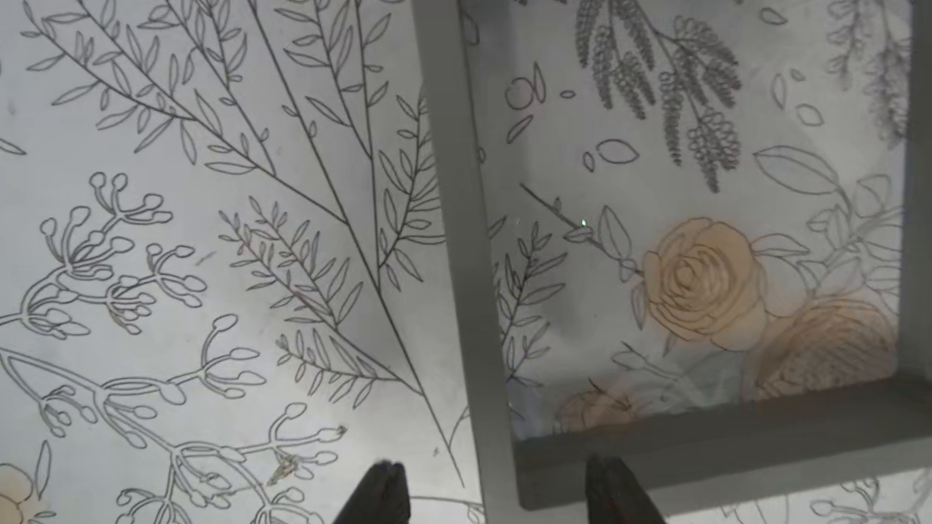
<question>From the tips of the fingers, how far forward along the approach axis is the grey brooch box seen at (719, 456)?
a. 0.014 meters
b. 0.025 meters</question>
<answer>a</answer>
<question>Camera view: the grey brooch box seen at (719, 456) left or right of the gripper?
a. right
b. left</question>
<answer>a</answer>
